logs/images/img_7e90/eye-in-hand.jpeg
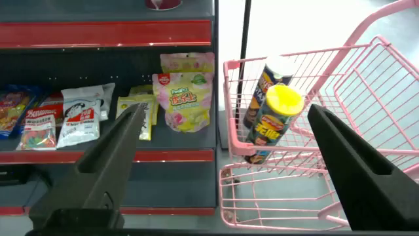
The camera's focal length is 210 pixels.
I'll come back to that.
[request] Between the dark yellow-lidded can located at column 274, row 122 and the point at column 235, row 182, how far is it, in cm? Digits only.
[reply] 73.6
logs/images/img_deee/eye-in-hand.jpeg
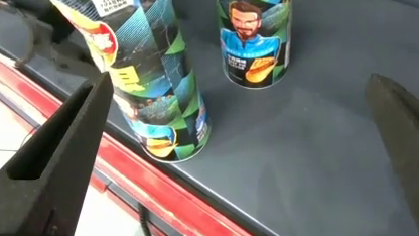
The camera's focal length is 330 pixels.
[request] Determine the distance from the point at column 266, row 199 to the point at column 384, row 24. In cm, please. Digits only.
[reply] 22.0
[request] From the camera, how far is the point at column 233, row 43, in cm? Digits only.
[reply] 26.8
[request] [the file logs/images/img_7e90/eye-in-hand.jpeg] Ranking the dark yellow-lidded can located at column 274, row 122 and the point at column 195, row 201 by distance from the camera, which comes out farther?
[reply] point at column 195, row 201
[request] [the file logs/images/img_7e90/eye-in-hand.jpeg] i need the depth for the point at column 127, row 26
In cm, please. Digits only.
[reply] 35.9
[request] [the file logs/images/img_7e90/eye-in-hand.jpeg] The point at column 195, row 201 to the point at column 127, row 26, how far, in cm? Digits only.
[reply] 78.8
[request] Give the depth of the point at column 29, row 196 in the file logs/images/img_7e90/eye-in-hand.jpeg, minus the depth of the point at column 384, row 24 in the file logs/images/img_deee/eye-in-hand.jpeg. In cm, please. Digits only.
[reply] 65.3
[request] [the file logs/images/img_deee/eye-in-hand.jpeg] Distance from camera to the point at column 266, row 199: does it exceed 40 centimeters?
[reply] no
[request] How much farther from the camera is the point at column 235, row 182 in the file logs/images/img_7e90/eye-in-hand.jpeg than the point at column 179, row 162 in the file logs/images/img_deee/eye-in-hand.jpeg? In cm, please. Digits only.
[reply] 79.4
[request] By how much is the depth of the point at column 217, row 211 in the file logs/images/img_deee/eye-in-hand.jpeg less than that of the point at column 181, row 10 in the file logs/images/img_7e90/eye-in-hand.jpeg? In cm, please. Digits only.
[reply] 11.8
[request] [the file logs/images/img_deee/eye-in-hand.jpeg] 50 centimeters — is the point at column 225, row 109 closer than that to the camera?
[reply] yes
